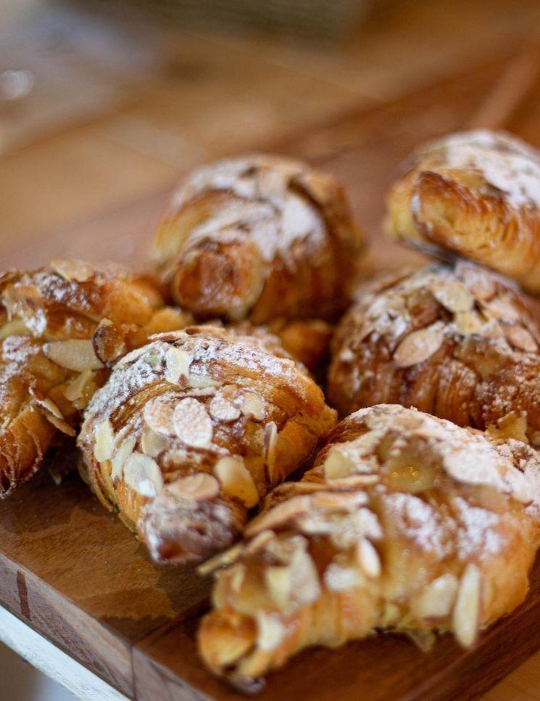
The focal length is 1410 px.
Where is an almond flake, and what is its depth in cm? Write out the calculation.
Pixel: (467, 607)
Opposite edges: (464, 646), (472, 563)
Size in pixels = sqrt((472 - 464)^2 + (646 - 563)^2) = 83 px
True size: about 2.1 cm
Distance = focal length * true size / size in pixels = 1410 * 2.1 / 83 = 35.7 cm
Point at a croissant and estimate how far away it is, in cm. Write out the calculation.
Pixel: (198, 437)
Opposite edges: (109, 506), (294, 363)
Size in pixels = sqrt((294 - 109)^2 + (506 - 363)^2) = 234 px
True size: about 6.4 cm
Distance = focal length * true size / size in pixels = 1410 * 6.4 / 234 = 38.6 cm
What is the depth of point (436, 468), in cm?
36.5
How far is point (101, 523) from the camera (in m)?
0.420
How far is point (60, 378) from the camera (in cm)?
42.4
